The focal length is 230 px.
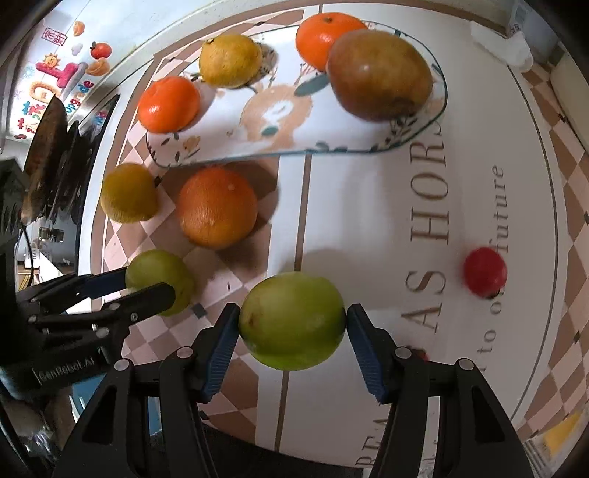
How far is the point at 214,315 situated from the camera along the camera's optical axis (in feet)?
0.563

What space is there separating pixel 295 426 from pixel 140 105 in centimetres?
31.5

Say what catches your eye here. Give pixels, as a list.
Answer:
- white packet (500, 40)

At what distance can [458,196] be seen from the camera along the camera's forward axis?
0.397ft

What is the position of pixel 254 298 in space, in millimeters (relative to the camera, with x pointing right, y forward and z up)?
(-18, 104, -23)

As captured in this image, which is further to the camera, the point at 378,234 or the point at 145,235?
the point at 145,235

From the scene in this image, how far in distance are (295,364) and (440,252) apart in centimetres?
11.1

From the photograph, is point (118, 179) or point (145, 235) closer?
point (118, 179)

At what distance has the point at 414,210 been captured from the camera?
13.1 centimetres

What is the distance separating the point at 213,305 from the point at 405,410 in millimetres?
159

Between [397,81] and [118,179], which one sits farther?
[118,179]

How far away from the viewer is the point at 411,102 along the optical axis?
0.098m

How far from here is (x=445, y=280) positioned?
12.2 centimetres

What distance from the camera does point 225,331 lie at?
8.9cm

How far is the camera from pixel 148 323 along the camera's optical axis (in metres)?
0.198

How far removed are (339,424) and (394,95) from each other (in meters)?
0.225

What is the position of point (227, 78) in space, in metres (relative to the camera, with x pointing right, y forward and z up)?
(-0.054, 0.143, 0.143)

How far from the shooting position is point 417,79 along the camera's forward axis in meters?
0.083
